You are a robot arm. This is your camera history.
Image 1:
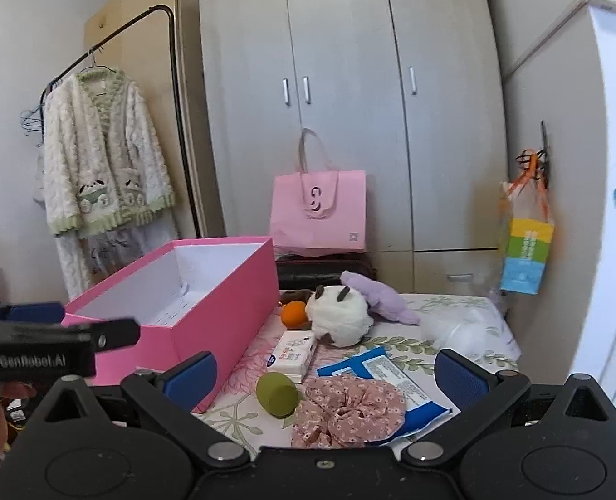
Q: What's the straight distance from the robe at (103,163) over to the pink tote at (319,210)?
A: My estimate is 83.0 cm.
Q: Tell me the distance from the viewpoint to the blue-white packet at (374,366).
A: About 34.3 cm.
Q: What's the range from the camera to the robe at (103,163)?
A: That's 107.8 cm.
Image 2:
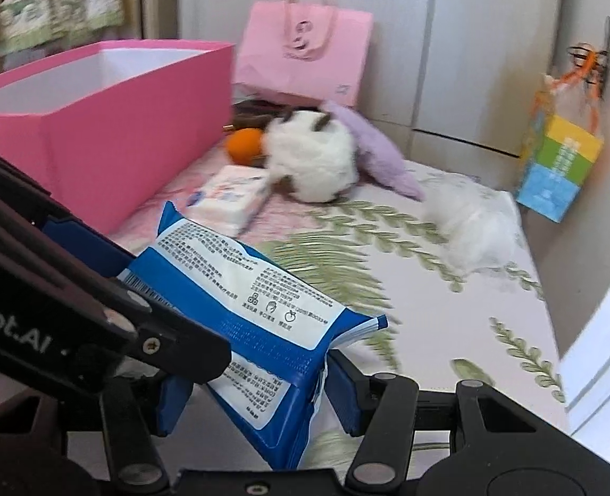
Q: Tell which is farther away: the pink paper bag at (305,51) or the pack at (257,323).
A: The pink paper bag is further.
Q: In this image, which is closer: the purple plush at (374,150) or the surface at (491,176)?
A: Looks like the purple plush at (374,150).
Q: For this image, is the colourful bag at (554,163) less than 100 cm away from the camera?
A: yes
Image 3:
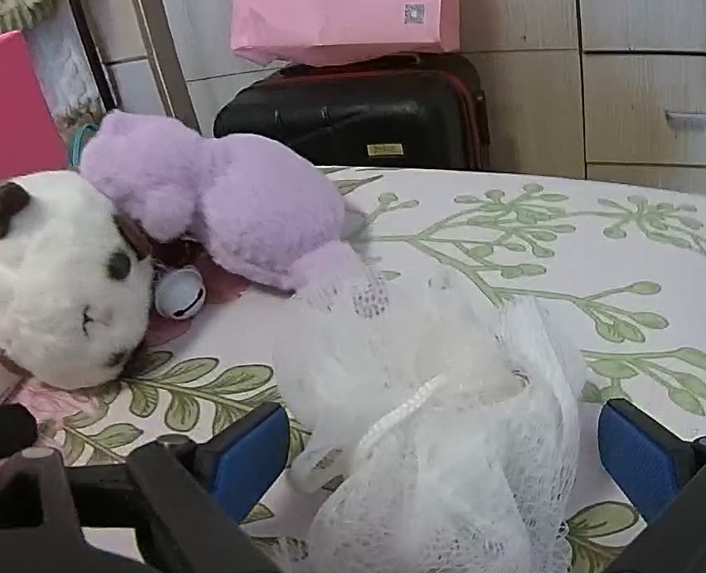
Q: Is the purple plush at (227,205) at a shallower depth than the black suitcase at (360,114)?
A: yes
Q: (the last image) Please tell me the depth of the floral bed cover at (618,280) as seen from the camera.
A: Around 20.3 cm.
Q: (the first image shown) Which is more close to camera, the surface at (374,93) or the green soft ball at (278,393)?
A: The green soft ball at (278,393) is nearer the lens.
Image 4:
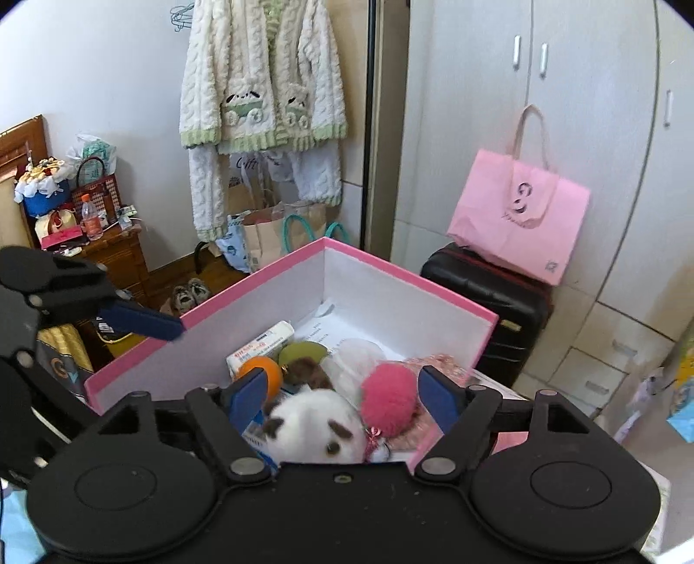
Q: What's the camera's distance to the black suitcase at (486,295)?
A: I'd estimate 73.3 cm.
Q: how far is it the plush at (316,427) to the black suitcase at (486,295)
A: Around 65.3 cm, point to point.
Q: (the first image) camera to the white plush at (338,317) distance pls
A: Approximately 39.7 cm.
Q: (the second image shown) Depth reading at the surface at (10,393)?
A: Roughly 15.4 cm from the viewpoint.
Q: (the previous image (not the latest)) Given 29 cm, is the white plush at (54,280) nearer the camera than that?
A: yes
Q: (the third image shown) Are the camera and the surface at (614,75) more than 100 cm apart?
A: no
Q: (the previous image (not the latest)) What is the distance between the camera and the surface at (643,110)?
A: It's 83.4 cm away.
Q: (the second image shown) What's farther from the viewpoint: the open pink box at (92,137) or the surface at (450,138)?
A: Probably the surface at (450,138).
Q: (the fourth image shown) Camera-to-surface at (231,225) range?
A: Maybe 128.4 cm.
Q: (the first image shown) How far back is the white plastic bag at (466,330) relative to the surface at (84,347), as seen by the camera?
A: The white plastic bag at (466,330) sits 20.8 cm further back.
